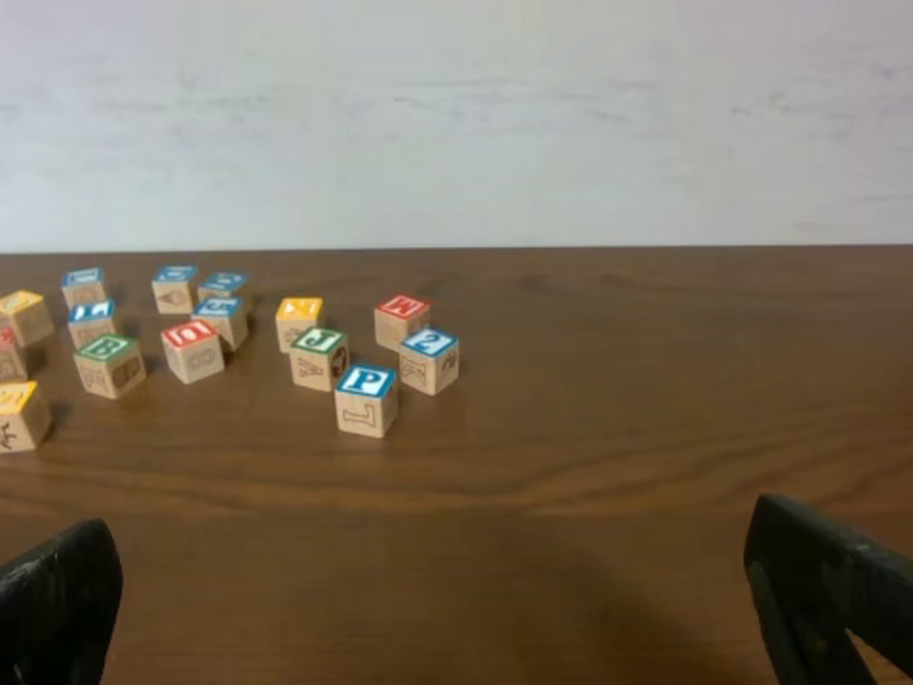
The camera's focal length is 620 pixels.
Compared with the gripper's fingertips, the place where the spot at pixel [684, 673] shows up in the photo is lower.
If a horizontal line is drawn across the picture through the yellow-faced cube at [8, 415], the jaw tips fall below it.
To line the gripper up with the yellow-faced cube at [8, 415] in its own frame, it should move 23.7 centimetres left and 11.5 centimetres down.
